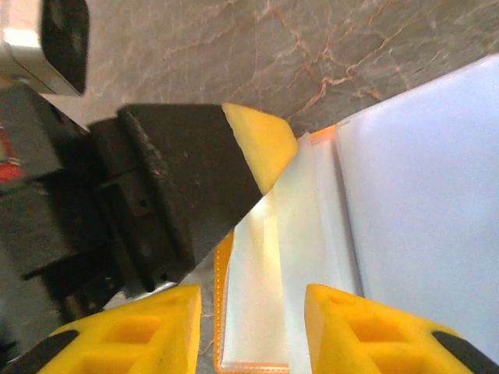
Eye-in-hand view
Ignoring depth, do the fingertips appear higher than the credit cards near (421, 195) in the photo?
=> no
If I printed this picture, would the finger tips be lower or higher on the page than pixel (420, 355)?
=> higher
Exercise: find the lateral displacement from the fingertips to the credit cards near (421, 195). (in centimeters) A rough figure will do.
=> 6 cm right
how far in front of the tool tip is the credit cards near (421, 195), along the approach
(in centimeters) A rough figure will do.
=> 2 cm
